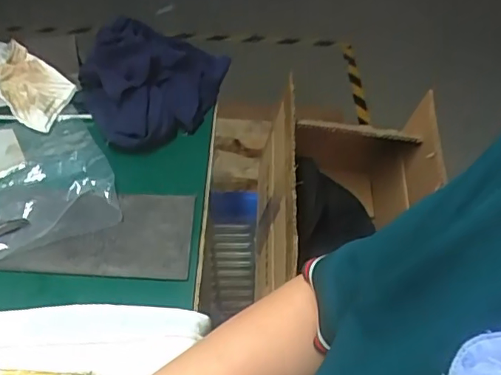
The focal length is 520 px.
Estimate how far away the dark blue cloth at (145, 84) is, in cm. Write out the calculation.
Edges: (81, 66), (205, 116)
Physical size ≈ 16.3 cm
Size in the image = √((205 − 81)² + (116 − 66)²) = 134 px
Depth = focal length × physical size / size in the image = 520 × 16.3 / 134 = 63.3 cm
